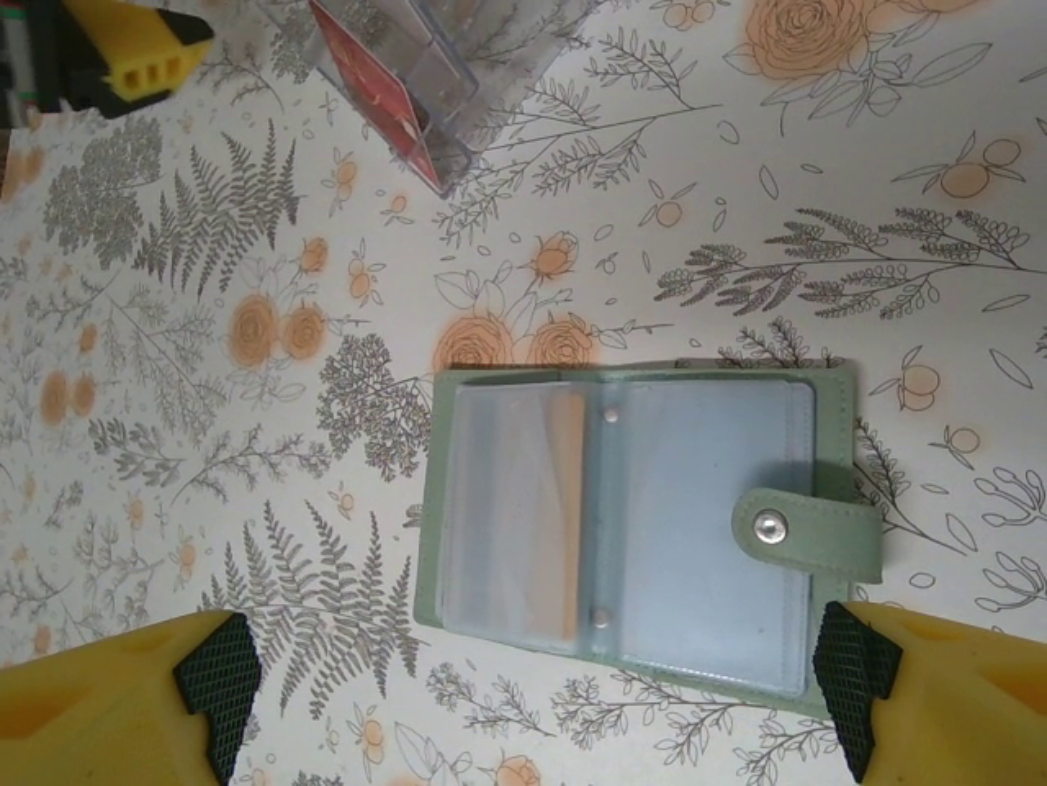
Find the true width of the card holder.
roughly 10.4 cm
